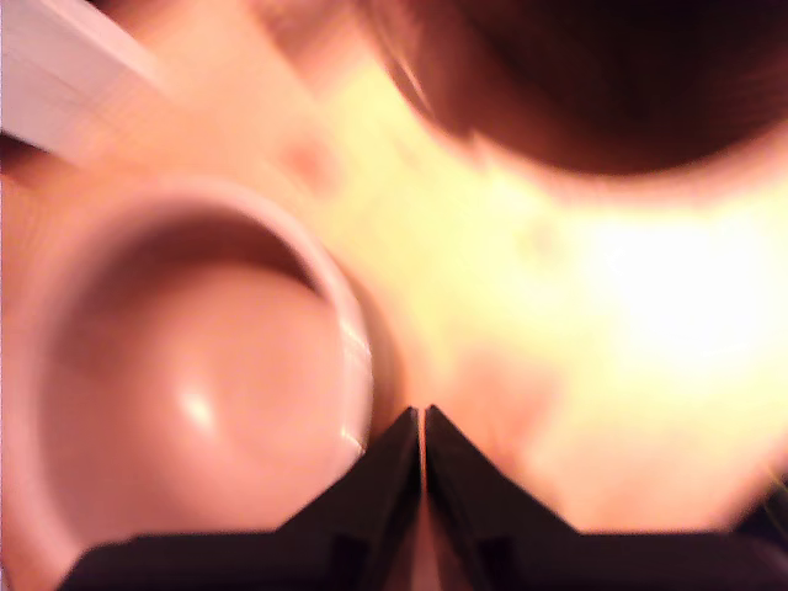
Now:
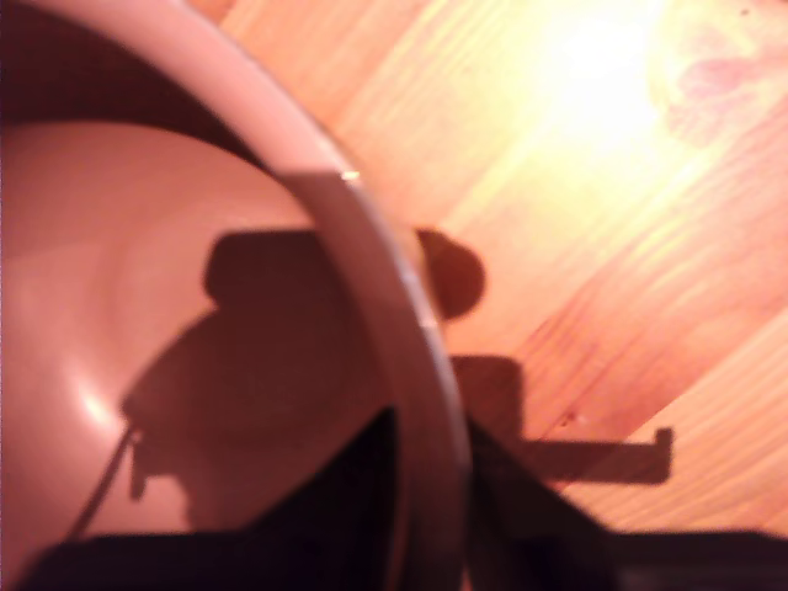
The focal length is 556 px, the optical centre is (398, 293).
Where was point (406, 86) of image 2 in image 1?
[399, 256]
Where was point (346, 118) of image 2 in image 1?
[368, 272]
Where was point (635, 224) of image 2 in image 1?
[521, 324]
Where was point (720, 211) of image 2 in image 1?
[566, 315]
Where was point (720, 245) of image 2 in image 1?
[569, 334]
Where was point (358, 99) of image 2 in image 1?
[374, 263]
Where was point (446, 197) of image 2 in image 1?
[419, 312]
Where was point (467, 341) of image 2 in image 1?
[430, 396]
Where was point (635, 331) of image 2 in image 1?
[527, 387]
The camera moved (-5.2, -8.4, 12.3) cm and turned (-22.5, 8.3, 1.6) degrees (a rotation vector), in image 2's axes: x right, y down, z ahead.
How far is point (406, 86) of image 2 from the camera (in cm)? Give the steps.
In image 1: (399, 256)
Lens distortion: small
Corrected for the turn = (399, 256) rotated by (22.5, -8.3, -1.6) degrees = (308, 17)
Disparity in x = 308 - 406 = -98 px
Pixels from centre = 308 - 398 = -90 px
Depth = (focal length × move right - pixels from centre × move ahead) / disparity = (556 × (-5.2) - (-90) × 12.3) / (-98) = (-2891.2 - (-1107)) / (-98) = -1784.2 / (-98) = 18.2 cm
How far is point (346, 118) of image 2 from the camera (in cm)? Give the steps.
In image 1: (368, 272)
Lens distortion: small
Corrected for the turn = (368, 272) rotated by (22.5, -8.3, -1.6) degrees = (274, 37)
Disparity in y = 37 - 118 = -81 px
Pixels from centre = 37 - 293 = -256 px
Depth = (focal length × move down - pixels from centre × move ahead) / disparity = (556 × (-8.4) - (-256) × 12.3) / (-81) = (-4670.4 - (-3148.8)) / (-81) = -1521.6 / (-81) = 18.8 cm
